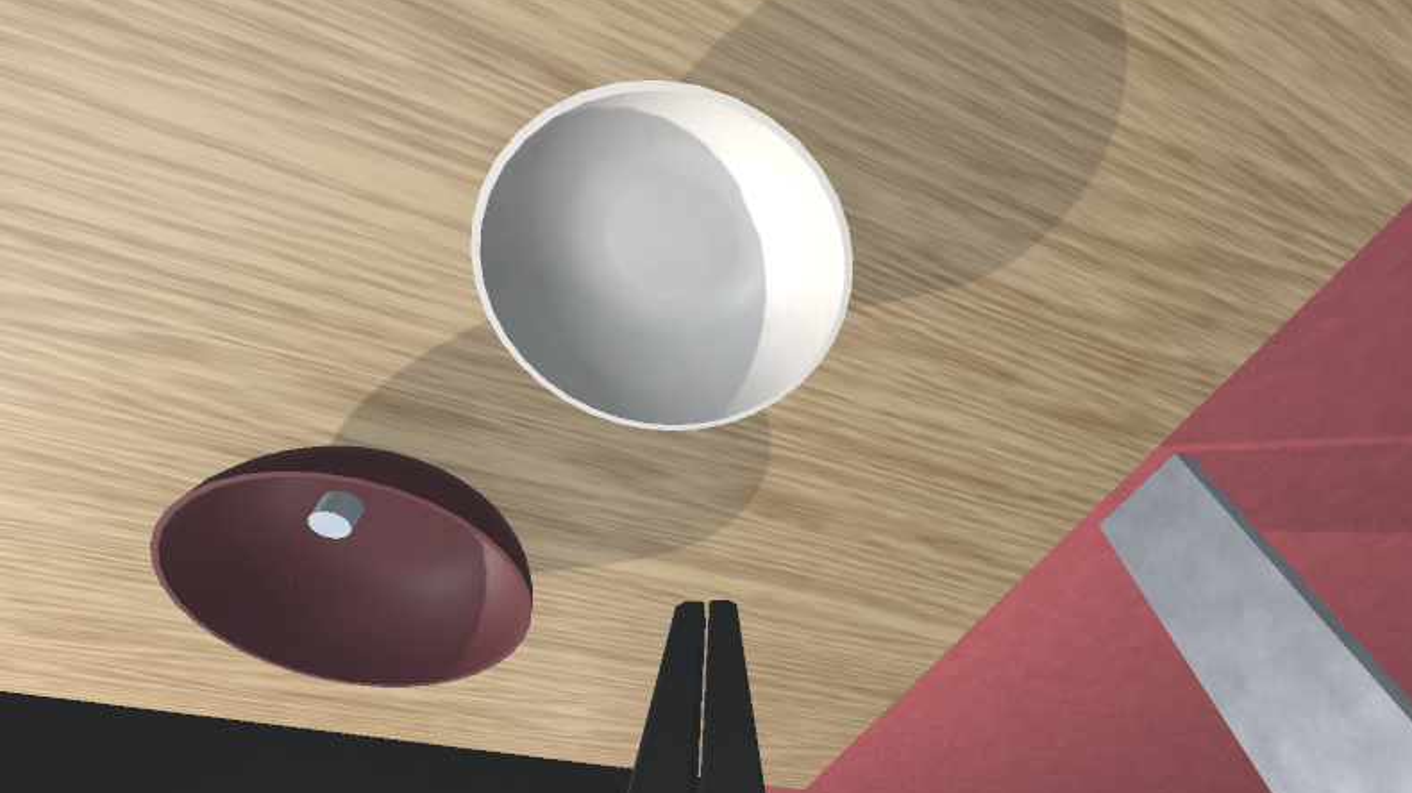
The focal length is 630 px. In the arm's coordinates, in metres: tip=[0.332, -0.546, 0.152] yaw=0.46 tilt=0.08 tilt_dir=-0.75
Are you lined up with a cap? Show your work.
Cap: pixel (336, 515)
Where the gripper would land: (710, 217)
Error right in the picture: about -0.207 m
Error up in the picture: about -0.141 m
Picture right, in the arm's axes = (cos(yaw), sin(yaw)) = (cos(0.46), sin(0.46)) = (0.896, 0.444)
Picture up, in the arm's axes = (-sin(yaw), cos(yaw)) = (-0.444, 0.896)
Move = error right * picture right + error up * picture up = -0.207 * (0.896, 0.444) + (-0.141) * (-0.444, 0.896) = (-0.123, -0.218) m
Target = tip + move = (0.332, -0.546) + (-0.123, -0.218) = (0.209, -0.764) m
Length of the move = sqrt((-0.123)^2 + (-0.218)^2) = 0.250 m
Lined up (within 0.02 m)? 0.250 >= 0.02, so no
